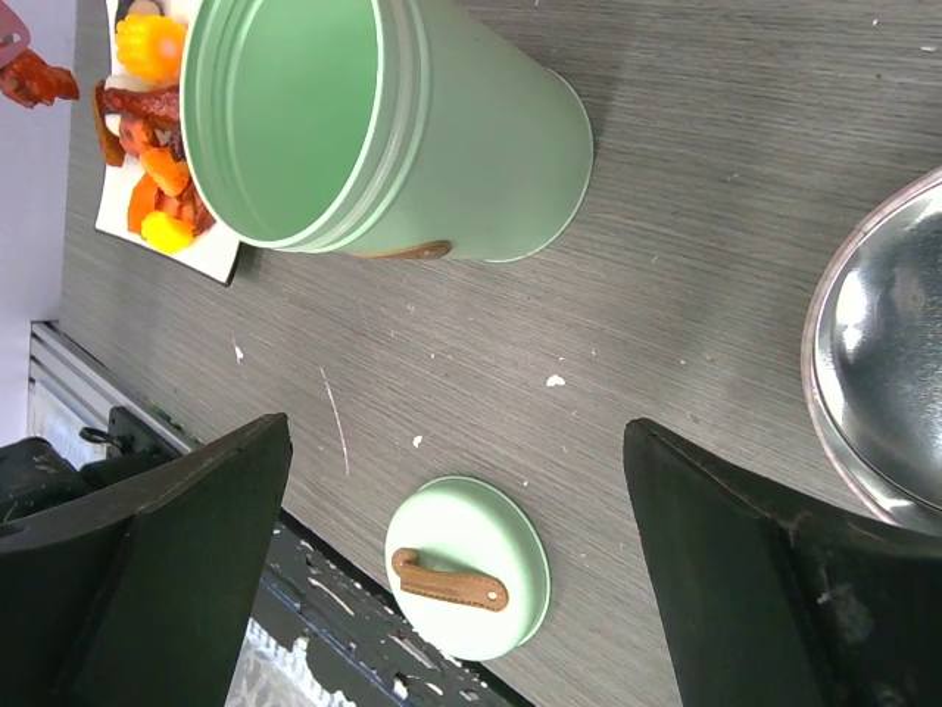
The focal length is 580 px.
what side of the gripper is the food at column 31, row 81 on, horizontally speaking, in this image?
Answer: Left
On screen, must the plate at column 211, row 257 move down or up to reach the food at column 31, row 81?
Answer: Up
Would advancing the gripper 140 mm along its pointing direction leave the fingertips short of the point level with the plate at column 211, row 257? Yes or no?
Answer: Yes
